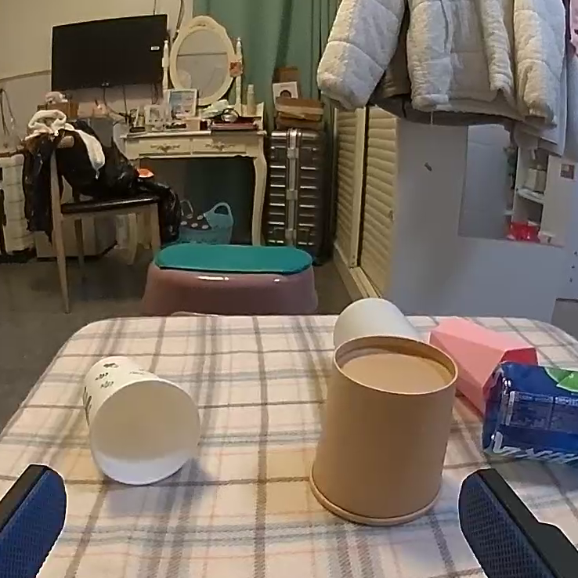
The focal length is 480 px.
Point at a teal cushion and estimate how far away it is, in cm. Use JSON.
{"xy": [237, 259], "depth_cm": 93.7}
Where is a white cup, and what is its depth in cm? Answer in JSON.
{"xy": [142, 421], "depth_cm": 28.4}
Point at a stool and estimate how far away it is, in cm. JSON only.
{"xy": [189, 276], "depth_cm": 86.3}
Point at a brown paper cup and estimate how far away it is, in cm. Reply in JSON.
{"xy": [389, 393], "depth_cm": 23.6}
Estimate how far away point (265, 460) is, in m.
0.322
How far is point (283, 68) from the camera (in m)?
2.460
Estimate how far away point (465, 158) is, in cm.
121.6
